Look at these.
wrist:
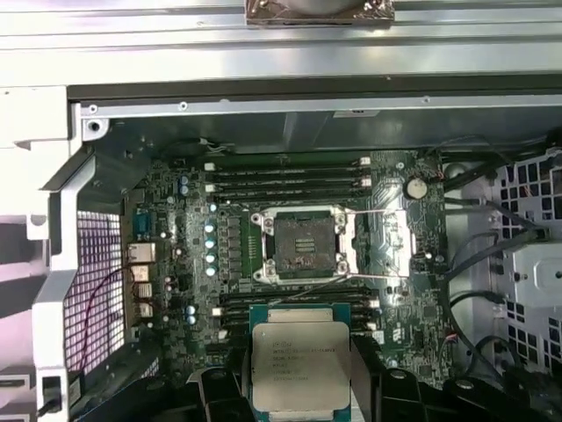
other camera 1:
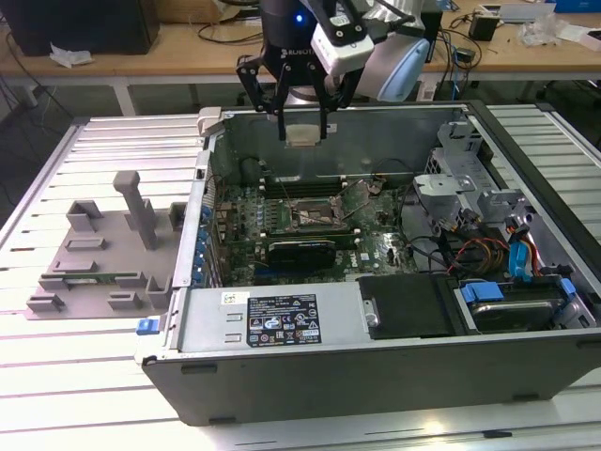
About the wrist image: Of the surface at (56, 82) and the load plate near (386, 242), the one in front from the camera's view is the surface at (56, 82).
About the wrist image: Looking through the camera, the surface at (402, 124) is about 27 cm away.
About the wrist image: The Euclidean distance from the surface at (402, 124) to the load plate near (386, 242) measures 12 cm.
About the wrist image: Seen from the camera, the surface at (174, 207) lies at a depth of 34 cm.
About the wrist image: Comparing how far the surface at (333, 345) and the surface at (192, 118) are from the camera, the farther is the surface at (192, 118).
